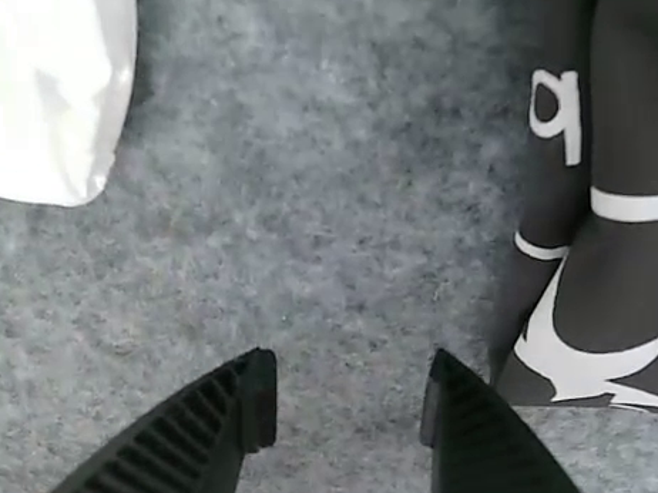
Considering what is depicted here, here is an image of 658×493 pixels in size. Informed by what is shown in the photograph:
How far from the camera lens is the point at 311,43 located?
132 mm

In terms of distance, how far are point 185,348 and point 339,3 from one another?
3.97 inches

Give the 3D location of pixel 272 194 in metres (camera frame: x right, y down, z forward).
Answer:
(-0.013, -0.012, 0.151)

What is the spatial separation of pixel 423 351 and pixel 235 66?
3.47 inches

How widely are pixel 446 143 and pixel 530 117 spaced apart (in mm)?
18

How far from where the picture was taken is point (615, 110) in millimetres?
116

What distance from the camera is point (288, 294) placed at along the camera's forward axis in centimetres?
16.6

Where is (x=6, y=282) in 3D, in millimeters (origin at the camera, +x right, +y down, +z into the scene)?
(-87, 10, 170)

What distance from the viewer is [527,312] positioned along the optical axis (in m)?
0.15

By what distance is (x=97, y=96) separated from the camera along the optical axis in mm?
137

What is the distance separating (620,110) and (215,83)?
0.08 meters

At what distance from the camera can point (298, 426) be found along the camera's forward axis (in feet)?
0.63

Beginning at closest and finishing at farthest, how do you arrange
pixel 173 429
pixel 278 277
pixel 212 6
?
pixel 173 429 < pixel 212 6 < pixel 278 277

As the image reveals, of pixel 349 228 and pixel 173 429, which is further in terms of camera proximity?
pixel 349 228

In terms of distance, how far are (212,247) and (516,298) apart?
0.07 metres

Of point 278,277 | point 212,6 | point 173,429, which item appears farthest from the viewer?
point 278,277

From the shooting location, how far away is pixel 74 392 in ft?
0.63

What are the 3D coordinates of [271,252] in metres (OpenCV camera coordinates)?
(-0.014, 0.002, 0.160)

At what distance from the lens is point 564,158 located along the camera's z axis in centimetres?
12.8

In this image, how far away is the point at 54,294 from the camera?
0.17m

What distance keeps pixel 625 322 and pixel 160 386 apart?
0.12m

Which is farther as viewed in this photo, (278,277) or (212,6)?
(278,277)

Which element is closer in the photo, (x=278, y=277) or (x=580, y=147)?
(x=580, y=147)
